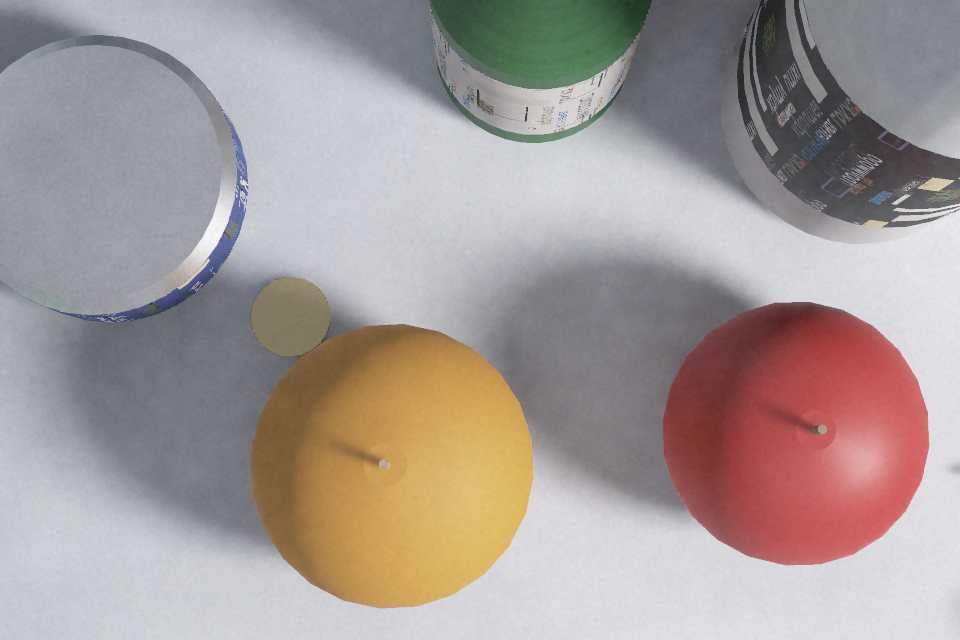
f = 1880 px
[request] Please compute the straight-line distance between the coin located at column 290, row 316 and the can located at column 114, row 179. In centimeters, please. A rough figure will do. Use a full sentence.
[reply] The can located at column 114, row 179 lies at a distance from the coin located at column 290, row 316 of about 7 cm.
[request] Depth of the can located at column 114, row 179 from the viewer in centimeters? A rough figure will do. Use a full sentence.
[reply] The can located at column 114, row 179 sits 56 cm from the camera.
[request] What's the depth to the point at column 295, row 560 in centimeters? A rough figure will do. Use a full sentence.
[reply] Measured from the camera, the point at column 295, row 560 is 53 cm away.
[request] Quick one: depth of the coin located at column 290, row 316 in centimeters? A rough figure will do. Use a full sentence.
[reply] Along the camera's viewing axis, the coin located at column 290, row 316 is 59 cm out.
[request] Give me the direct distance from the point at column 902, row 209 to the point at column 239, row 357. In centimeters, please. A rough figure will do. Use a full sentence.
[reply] The point at column 239, row 357 lies at a distance from the point at column 902, row 209 of about 21 cm.
